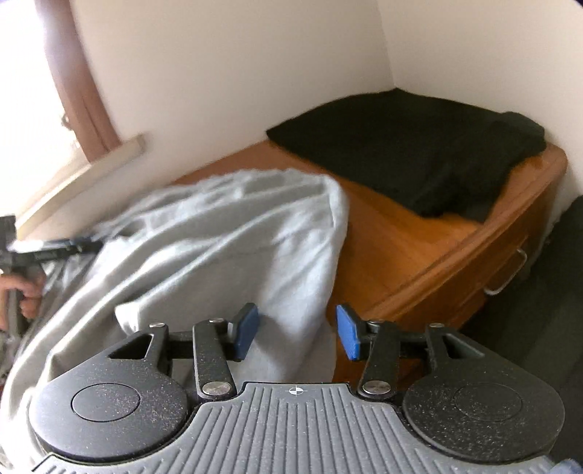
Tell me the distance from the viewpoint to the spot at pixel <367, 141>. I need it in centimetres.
around 35 cm
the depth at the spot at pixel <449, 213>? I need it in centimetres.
around 22 cm
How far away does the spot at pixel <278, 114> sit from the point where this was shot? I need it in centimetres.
around 48 cm
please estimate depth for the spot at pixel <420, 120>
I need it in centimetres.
around 37 cm
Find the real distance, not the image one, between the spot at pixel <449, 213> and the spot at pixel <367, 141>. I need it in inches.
around 7 in
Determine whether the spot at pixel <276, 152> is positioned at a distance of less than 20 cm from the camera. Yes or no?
no
